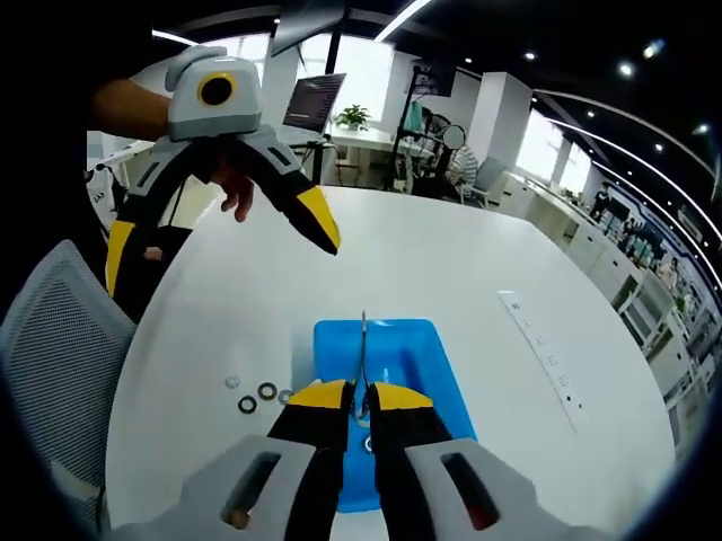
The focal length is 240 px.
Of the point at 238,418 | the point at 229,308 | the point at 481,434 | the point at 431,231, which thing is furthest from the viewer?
the point at 431,231

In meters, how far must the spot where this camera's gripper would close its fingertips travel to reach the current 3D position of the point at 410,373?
0.13

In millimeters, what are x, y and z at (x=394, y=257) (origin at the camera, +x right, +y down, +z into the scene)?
(57, -33, 423)

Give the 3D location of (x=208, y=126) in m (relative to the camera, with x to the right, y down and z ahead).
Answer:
(-0.116, -0.112, 0.124)

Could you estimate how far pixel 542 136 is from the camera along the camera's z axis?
3.32 m

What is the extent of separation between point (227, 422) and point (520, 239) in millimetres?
851

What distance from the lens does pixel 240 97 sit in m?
0.12

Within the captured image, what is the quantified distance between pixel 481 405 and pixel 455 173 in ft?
7.10

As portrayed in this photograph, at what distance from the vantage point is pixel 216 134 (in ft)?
0.45

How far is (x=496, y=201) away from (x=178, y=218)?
4.42 meters

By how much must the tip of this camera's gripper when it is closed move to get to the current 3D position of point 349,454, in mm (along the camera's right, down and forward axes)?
(-16, 95, 39)

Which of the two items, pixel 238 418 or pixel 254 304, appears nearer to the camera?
pixel 238 418

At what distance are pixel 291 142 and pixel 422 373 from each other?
2.300 ft

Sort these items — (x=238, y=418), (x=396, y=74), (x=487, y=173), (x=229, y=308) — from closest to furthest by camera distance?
1. (x=238, y=418)
2. (x=229, y=308)
3. (x=487, y=173)
4. (x=396, y=74)

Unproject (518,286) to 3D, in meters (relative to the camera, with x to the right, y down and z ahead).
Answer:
(0.331, 0.023, 0.428)

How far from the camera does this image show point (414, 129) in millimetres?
1523

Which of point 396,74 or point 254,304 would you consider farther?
point 396,74

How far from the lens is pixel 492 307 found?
361mm

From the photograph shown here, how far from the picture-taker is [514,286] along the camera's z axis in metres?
0.42

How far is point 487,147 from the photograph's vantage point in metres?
3.16

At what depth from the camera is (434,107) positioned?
3409 mm

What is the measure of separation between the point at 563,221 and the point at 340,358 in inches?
143.77

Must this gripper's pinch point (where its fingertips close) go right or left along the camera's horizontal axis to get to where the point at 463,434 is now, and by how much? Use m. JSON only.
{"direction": "right", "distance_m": 0.080}

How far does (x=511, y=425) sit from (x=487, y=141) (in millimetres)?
4265

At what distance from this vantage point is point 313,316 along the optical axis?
288 mm

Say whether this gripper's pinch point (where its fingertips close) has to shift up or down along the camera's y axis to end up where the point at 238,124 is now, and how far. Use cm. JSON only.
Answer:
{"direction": "up", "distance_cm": 17.9}

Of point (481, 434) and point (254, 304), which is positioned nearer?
point (481, 434)
